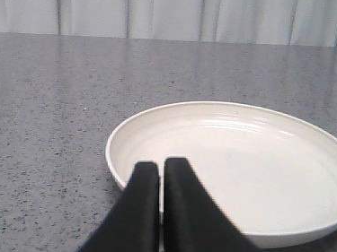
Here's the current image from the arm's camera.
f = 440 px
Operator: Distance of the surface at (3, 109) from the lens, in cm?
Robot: 47.3 centimetres.
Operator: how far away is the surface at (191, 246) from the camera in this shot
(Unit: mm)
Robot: 79 millimetres.
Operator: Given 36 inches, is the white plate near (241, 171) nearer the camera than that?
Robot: Yes.
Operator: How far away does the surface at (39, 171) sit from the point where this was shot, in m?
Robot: 0.367 metres.
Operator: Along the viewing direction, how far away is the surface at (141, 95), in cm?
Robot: 52.7 centimetres.
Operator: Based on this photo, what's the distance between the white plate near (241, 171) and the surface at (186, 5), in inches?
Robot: 17.7 inches.
